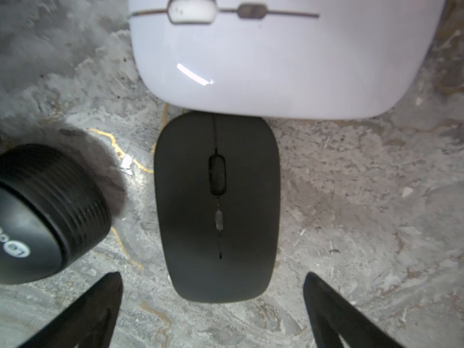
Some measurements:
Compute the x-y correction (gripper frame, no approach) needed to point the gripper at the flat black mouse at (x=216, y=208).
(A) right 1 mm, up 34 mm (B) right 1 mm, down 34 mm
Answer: A
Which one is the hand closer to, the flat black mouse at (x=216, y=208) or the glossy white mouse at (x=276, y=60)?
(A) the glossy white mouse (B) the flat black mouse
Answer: B
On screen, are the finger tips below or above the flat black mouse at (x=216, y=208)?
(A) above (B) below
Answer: B
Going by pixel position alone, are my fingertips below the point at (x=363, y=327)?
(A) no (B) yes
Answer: A
